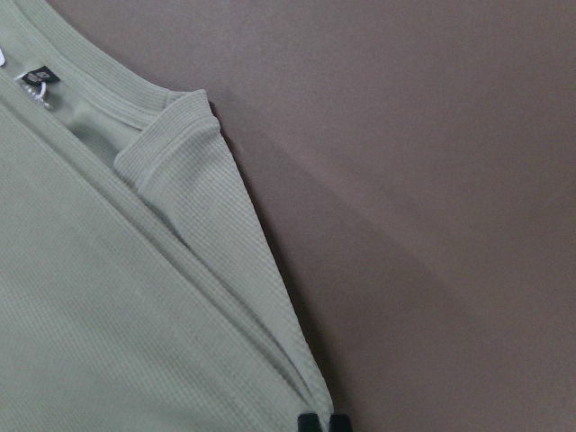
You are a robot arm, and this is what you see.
The point at 373,53 is how far from the camera? Tell me briefly.
20.7 cm from the camera.
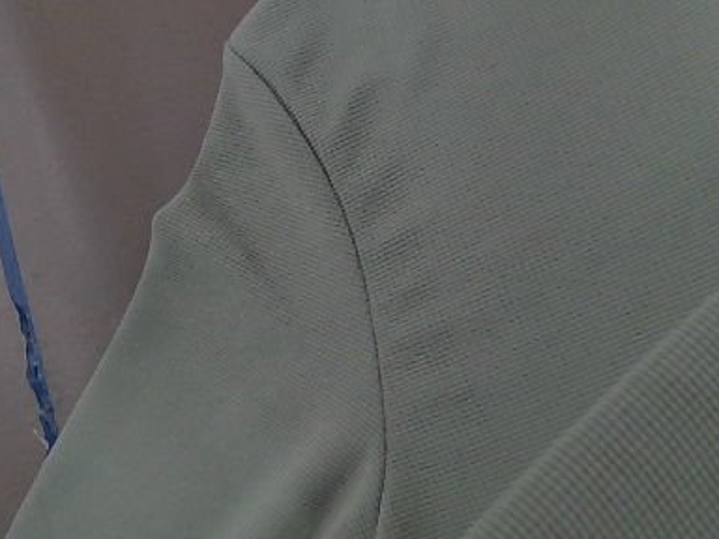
The point at 650,322 is how far from the camera? Tell me briefly.
28.2 cm from the camera.
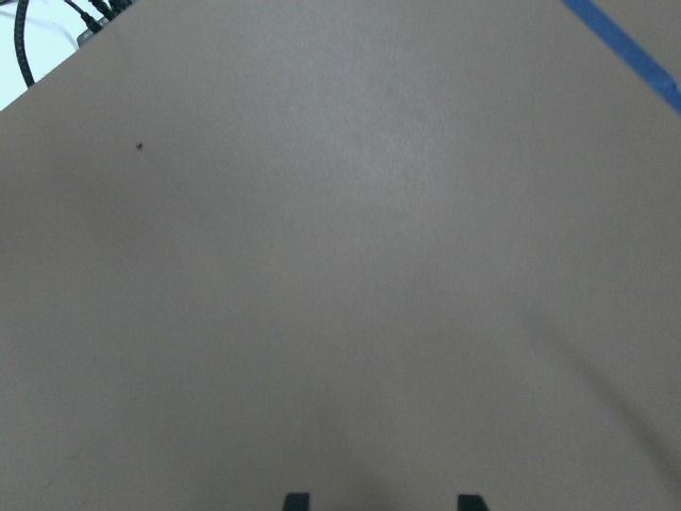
The point at 64,483 is how far from the camera? Tell me briefly.
23.3 cm from the camera.
